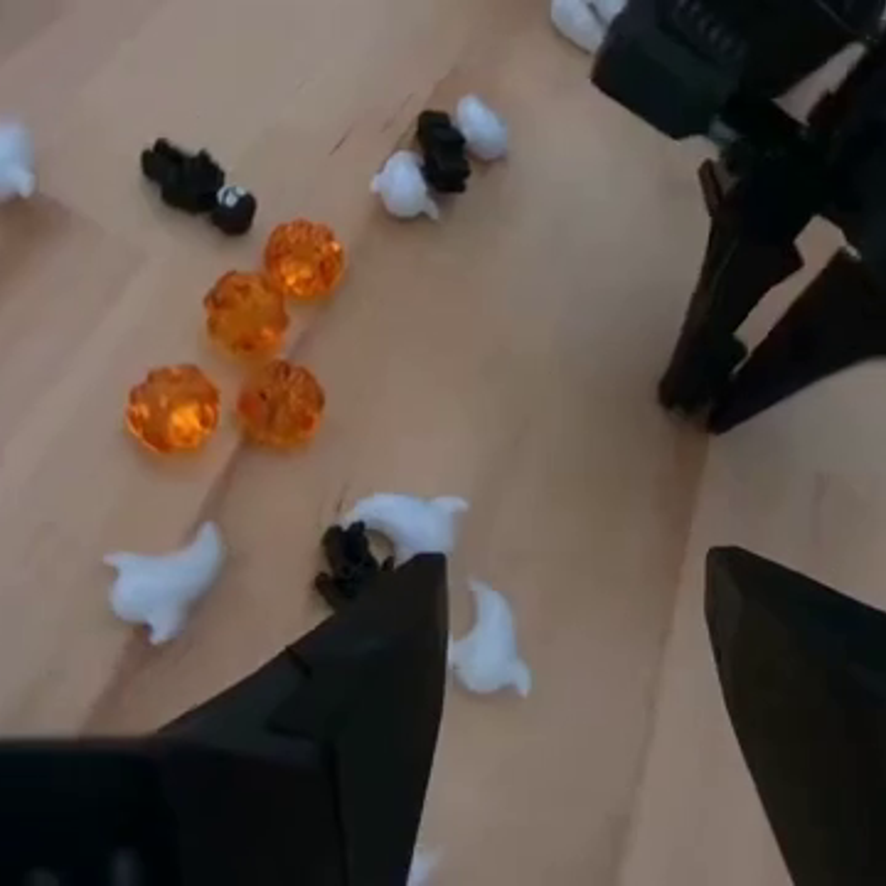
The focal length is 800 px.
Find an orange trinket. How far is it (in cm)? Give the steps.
Position in the image: (175, 404)
Edges: (126, 408), (217, 408)
Span in the image = 217 − 126 = 91 px
True span ≈ 2.2 cm
Distance from the camera = focal length × true span ÷ span in the image = 800 × 2.2 ÷ 91 = 19.3 cm
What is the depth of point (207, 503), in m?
0.207
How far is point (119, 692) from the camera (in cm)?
18.3
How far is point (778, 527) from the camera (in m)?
0.279
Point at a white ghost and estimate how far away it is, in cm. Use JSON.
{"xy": [158, 586], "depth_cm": 18.7}
